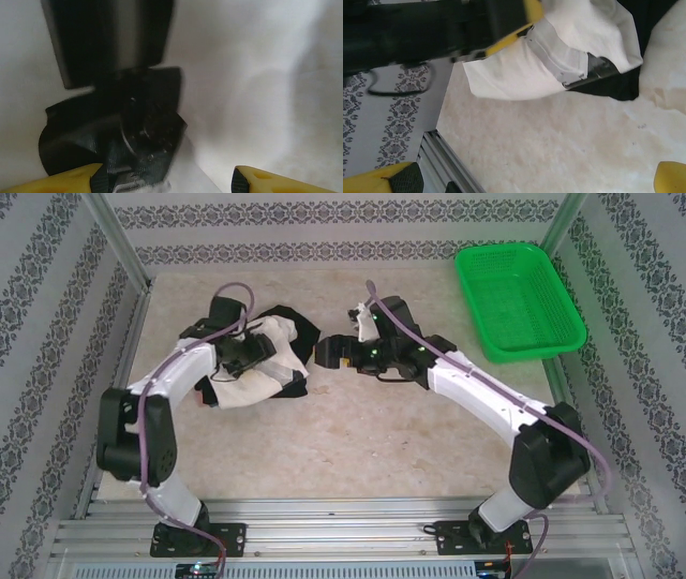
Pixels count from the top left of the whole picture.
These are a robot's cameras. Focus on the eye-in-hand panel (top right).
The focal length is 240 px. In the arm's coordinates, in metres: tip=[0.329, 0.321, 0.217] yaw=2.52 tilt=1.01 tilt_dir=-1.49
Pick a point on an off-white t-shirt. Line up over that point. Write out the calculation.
Off-white t-shirt: at (572, 14)
Going straight down, the gripper lands at: (685, 155)
Error right in the image ≈ -0.056 m
Error up in the image ≈ 0.136 m
Image right, in the arm's axes = (cos(yaw), sin(yaw)) = (cos(2.52), sin(2.52)) = (-0.813, 0.582)
Image up, in the arm's axes = (-sin(yaw), cos(yaw)) = (-0.582, -0.813)
Move = error right × image right + error up × image up = -0.056 × (-0.813, 0.582) + 0.136 × (-0.582, -0.813) = (-0.034, -0.143) m
Target = tip + move = (0.329, 0.321) + (-0.034, -0.143) = (0.295, 0.178) m
Distance to move = √((-0.034)² + (-0.143)²) = 0.147 m
Lined up to begin with (within 0.02 m)? 0.147 ≥ 0.02, so no
